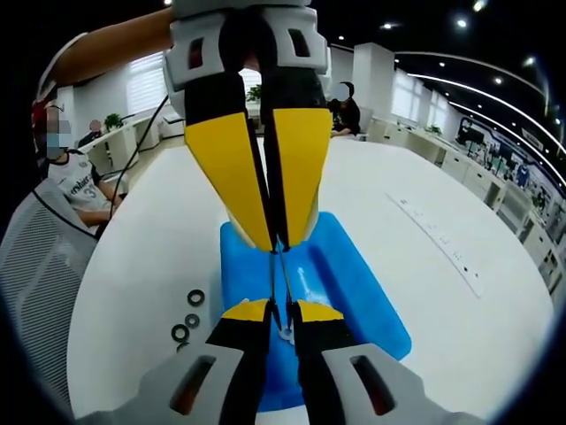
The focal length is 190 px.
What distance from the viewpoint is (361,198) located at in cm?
34.2

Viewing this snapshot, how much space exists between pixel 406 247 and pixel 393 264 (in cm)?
5.0

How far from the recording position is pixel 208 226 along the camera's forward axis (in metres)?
0.253

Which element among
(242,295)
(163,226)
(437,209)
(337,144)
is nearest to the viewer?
(242,295)

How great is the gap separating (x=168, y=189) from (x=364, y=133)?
239.3 centimetres

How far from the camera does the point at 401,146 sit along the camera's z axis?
238.1 centimetres

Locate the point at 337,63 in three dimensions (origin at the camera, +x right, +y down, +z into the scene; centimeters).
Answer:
(120.4, -351.7, 312.7)

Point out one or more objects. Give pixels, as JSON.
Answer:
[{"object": "tweezers", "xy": [272, 279]}]

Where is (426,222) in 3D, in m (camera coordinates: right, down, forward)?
(0.281, 0.014, 0.294)

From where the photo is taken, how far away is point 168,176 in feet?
1.245

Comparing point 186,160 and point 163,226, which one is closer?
point 163,226

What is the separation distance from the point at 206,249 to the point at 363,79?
4.344m

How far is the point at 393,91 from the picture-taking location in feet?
10.581

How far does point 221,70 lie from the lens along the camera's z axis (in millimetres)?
52

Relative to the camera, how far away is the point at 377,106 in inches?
130.59

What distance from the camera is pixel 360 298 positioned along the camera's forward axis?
0.146 metres

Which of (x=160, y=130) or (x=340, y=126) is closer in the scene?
(x=340, y=126)

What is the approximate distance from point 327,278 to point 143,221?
29.2 centimetres
